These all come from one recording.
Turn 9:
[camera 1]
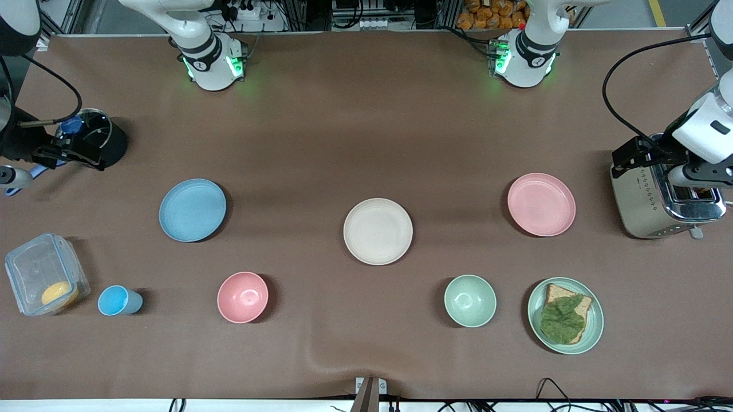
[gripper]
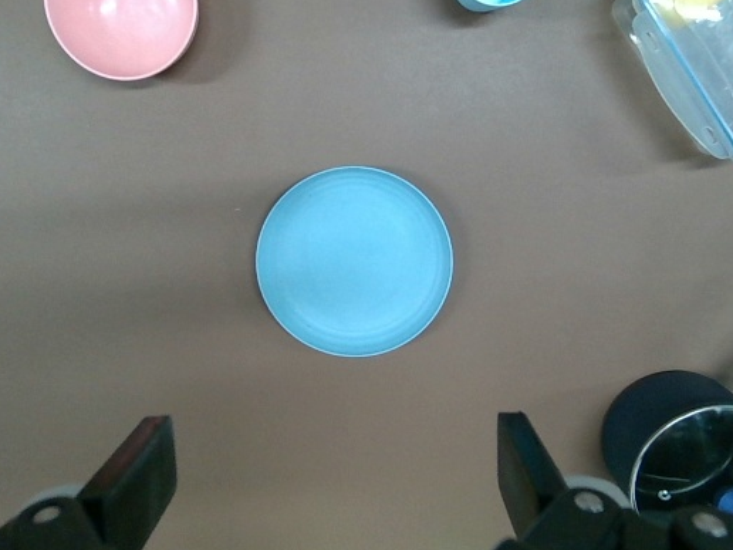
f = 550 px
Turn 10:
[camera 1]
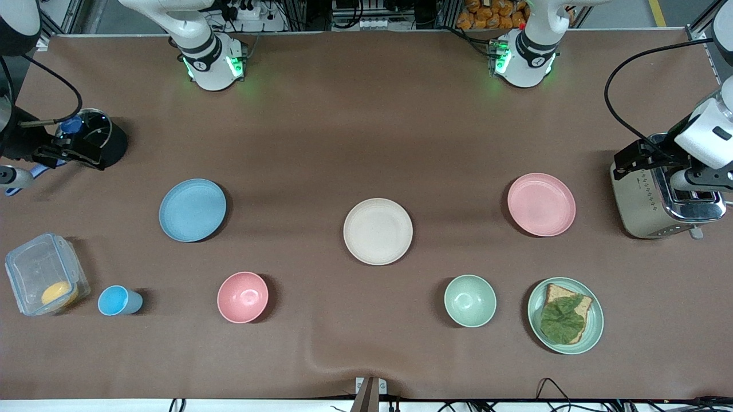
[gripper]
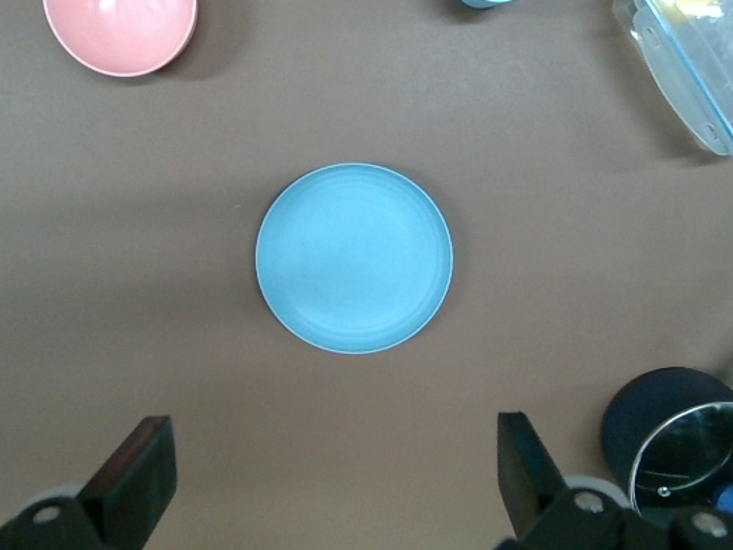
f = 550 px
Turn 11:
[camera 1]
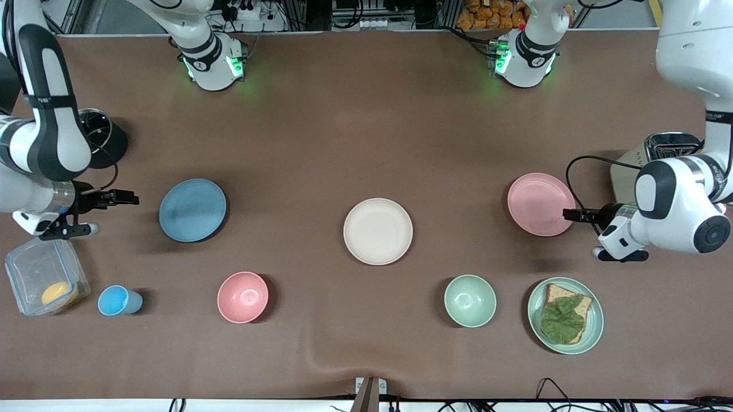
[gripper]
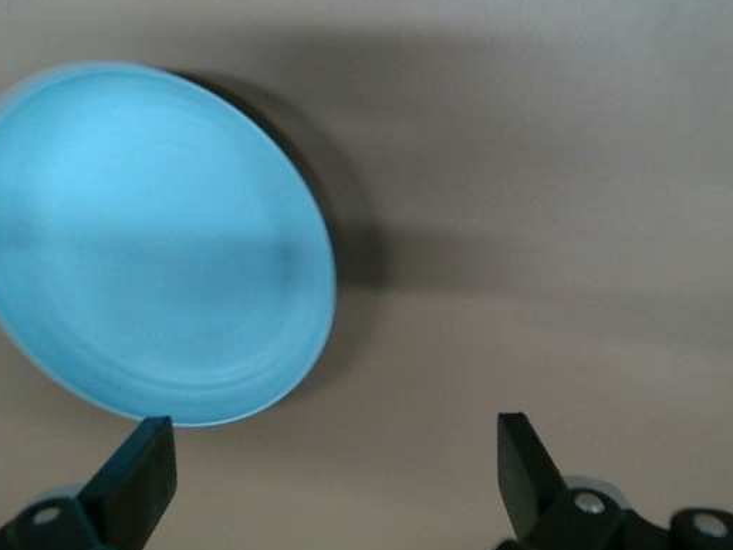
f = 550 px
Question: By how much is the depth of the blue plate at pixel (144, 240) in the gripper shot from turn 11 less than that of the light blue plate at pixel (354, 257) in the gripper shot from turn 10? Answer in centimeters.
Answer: 28.0 cm

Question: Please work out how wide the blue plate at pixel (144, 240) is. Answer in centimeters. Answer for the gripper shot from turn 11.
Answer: 21.1 cm

